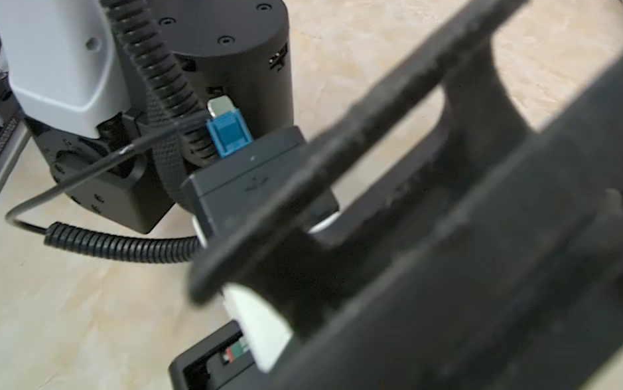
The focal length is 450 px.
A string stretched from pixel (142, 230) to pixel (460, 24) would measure 23 cm.
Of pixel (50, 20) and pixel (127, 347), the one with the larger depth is pixel (127, 347).
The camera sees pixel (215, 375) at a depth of 18 cm.
